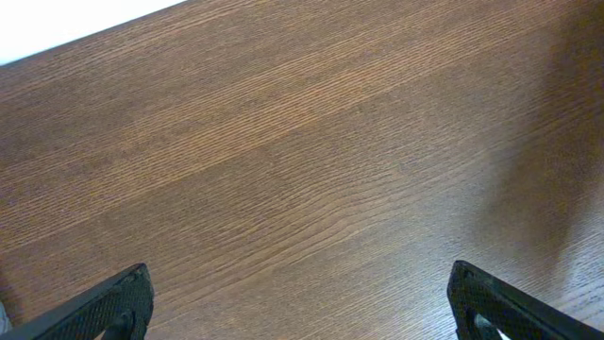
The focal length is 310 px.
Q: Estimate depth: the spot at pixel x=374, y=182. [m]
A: 0.276
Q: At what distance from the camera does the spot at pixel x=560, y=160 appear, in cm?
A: 29.3
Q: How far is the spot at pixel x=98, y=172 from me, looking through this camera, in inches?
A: 10.1
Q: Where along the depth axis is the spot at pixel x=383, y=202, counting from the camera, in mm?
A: 275
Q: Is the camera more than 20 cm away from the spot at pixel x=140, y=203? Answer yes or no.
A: yes
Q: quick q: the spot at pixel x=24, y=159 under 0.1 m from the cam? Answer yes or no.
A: no
